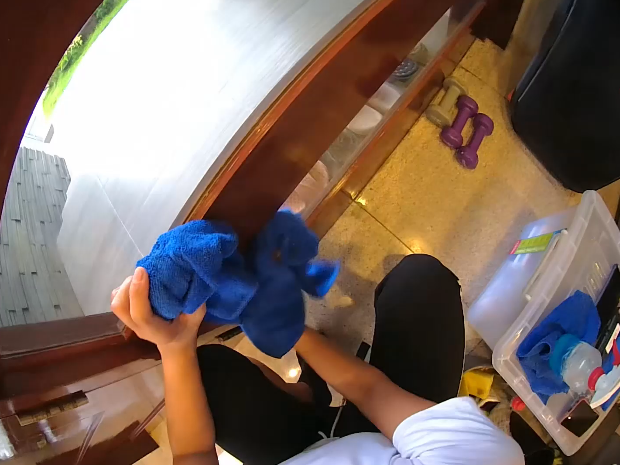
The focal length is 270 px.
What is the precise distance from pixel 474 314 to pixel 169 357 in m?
0.666

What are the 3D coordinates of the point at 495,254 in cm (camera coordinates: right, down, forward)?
(51.2, 5.4, 60.0)

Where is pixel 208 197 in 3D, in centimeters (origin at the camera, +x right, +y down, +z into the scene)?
(-9.4, -3.4, 23.7)

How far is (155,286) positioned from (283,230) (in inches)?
8.31

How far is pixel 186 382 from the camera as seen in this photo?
0.259 m

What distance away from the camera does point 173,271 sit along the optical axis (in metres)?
0.192

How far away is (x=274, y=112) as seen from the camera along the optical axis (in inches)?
8.90

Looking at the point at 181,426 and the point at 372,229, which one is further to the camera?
the point at 372,229

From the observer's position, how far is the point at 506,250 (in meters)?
0.593

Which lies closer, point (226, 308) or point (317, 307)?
point (226, 308)

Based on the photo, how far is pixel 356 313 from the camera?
0.690m

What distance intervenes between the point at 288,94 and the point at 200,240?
15.4 centimetres

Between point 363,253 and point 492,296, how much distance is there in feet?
1.178

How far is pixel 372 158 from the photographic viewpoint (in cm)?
70.1

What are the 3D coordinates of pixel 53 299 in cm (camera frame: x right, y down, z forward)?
(-152.6, 39.9, 101.1)

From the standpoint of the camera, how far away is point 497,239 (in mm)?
598

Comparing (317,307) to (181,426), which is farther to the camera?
(317,307)

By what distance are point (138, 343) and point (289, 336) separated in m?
0.238

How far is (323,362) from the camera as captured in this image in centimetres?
37.0

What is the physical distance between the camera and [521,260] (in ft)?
1.587

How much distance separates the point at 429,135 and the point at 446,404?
0.660 m
